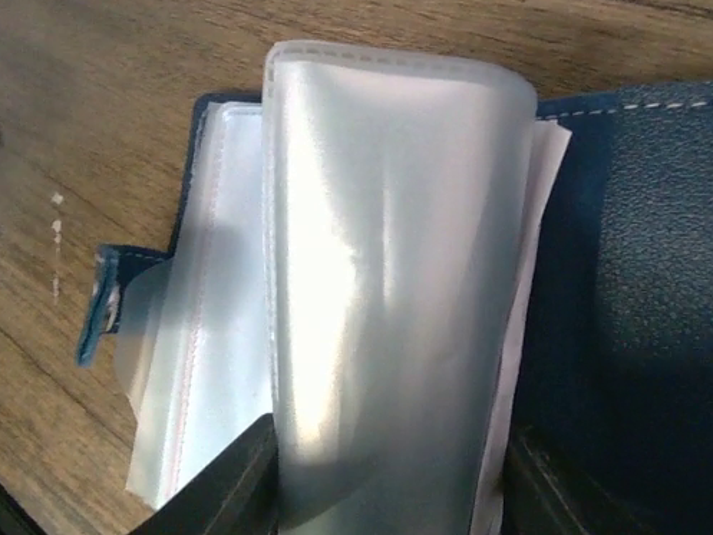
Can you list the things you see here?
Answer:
Navy card holder, clear plastic sleeves, black gripper fingers, wooden surface
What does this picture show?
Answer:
A black gripper is pinching the clear plastic sleeves of an open navy-blue card holder lying on a wooden surface.
depth of pixel (465, 289)
Answer:
Around 7.2 cm
Give me the range from the camera to the navy cover near (705, 336).
Answer:
Around 8.4 cm
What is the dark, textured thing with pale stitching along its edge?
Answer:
The cover of a card holder
what is distance between pixel (139, 469) and the navy cover near (705, 336)
Answer:
Around 13.5 cm
